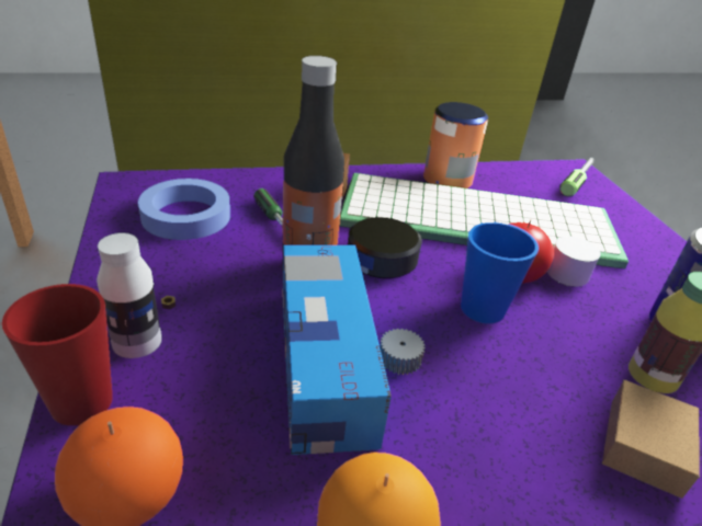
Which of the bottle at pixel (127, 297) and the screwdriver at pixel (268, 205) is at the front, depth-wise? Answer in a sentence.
Looking at the bottle at pixel (127, 297) and the screwdriver at pixel (268, 205), what sits nearer the lens is the bottle.

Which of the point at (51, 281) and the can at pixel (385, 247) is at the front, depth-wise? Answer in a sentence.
Looking at the point at (51, 281) and the can at pixel (385, 247), what sits nearer the lens is the can at pixel (385, 247).

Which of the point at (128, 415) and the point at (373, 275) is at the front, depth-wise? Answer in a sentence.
Looking at the point at (128, 415) and the point at (373, 275), what sits nearer the lens is the point at (128, 415).

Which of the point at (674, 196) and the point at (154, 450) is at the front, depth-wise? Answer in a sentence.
Looking at the point at (674, 196) and the point at (154, 450), what sits nearer the lens is the point at (154, 450).

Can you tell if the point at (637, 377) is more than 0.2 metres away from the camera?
Yes.

